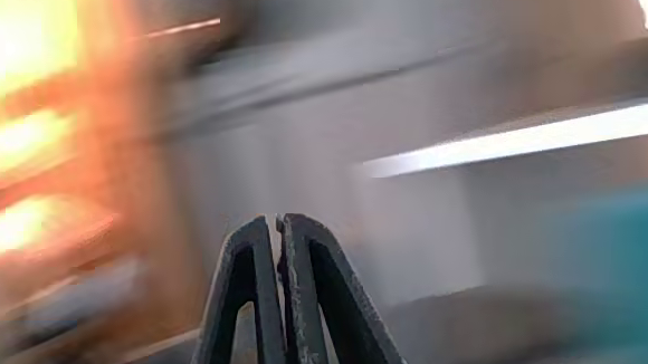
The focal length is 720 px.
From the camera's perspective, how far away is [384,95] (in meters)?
2.90

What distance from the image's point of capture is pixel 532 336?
43.15 inches

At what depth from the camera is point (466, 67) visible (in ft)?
9.96

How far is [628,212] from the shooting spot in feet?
1.64

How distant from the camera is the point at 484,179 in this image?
169.6 cm

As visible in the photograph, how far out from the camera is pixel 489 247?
5.558 feet
